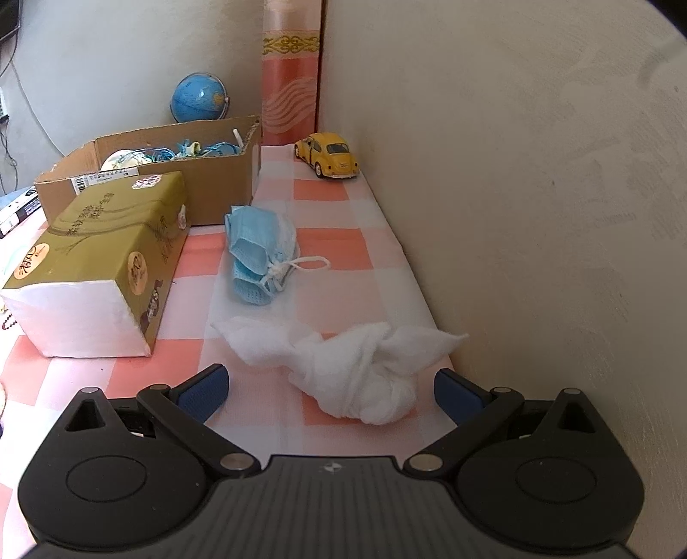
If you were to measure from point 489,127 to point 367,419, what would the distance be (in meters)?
0.151

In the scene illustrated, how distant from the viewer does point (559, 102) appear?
83 millimetres

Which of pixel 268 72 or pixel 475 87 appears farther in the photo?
pixel 268 72

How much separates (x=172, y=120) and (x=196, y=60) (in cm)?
26.2

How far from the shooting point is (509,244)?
0.426ft

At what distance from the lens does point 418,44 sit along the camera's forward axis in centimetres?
18.6

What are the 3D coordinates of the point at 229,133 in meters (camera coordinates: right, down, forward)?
(-0.117, -0.184, 0.319)

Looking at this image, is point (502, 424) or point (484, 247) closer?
point (502, 424)

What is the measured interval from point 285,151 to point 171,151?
0.164 meters

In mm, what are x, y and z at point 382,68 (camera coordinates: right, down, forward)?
(52, -234, 269)

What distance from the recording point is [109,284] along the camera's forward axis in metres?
0.121

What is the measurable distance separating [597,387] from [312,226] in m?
0.235

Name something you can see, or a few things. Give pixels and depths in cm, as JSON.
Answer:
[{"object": "knotted white cloth", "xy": [352, 370], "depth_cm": 12.1}, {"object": "globe", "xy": [199, 97], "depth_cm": 83.0}, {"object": "yellow toy car", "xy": [328, 155], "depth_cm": 33.7}]

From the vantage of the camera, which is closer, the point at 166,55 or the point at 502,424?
the point at 502,424

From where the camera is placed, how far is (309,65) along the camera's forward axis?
0.668 meters

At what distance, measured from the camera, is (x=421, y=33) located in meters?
0.177

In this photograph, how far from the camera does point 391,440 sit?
0.134m

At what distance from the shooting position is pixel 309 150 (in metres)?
0.367
